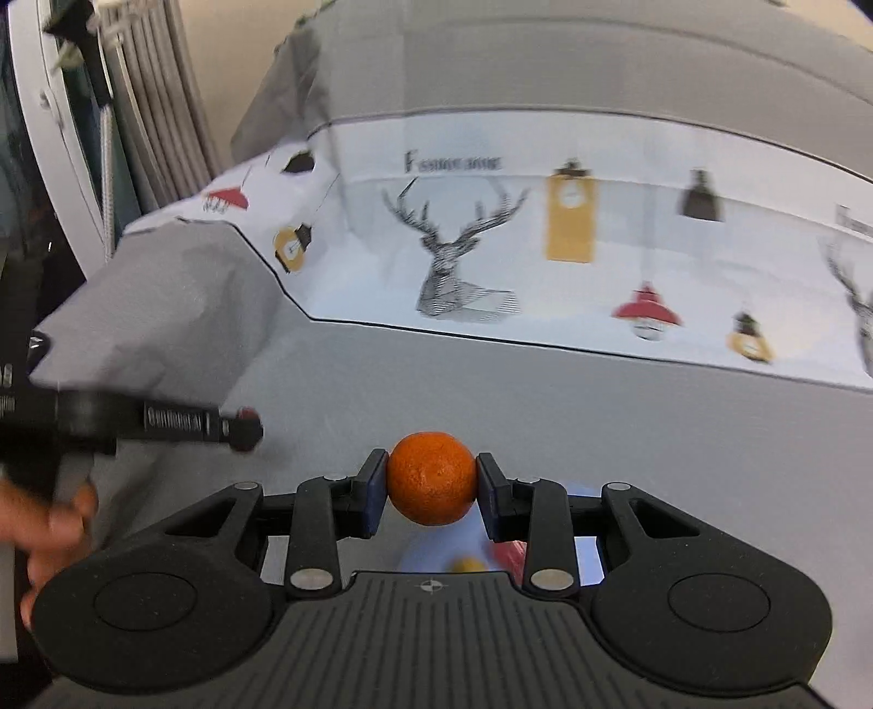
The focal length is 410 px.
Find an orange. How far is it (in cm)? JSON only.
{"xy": [431, 478], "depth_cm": 12.3}
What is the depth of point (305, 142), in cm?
57.0
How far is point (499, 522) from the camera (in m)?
0.095
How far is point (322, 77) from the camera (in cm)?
45.8
